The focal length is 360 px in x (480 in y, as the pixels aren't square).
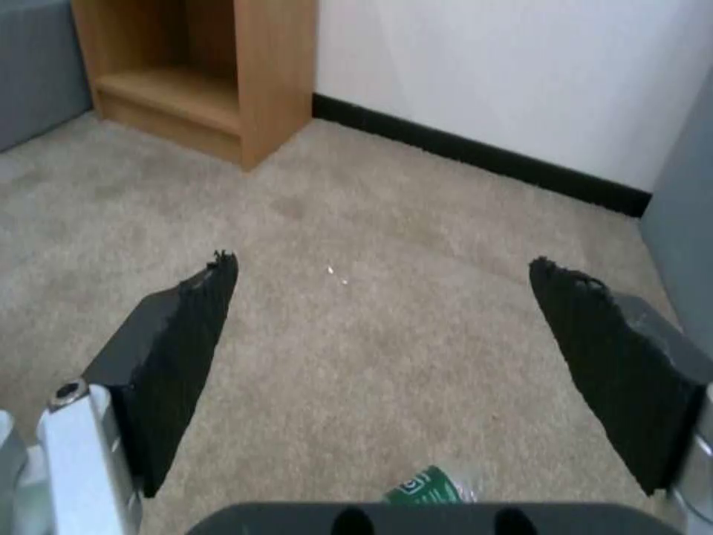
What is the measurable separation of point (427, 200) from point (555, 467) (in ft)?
1.497

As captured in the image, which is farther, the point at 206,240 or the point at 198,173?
the point at 198,173

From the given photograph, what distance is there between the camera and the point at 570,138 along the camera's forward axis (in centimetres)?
81.3

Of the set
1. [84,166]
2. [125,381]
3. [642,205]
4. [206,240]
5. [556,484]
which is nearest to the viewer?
[125,381]

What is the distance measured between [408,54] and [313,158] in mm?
298

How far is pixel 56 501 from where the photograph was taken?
55 mm

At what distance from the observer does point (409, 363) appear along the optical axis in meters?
0.469

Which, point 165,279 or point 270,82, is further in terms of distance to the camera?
point 270,82

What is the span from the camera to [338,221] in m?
0.667

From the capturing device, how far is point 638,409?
0.264ft

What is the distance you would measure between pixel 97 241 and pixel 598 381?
2.119 ft

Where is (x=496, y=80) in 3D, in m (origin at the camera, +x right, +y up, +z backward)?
(0.316, 0.319, -0.819)

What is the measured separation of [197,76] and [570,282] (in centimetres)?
97.4

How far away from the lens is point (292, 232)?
0.625 m

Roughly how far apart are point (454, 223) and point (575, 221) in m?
0.287

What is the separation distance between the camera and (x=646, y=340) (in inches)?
3.06

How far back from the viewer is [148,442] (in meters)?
0.076

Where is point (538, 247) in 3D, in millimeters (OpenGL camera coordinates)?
(350, 30, -695)

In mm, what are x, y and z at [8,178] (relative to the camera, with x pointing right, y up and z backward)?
(-603, 115, -622)

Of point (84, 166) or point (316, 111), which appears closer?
point (84, 166)

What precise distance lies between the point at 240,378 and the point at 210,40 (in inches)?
33.21

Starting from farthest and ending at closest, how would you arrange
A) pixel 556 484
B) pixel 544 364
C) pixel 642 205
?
pixel 642 205, pixel 544 364, pixel 556 484

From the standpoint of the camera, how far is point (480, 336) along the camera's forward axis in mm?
517
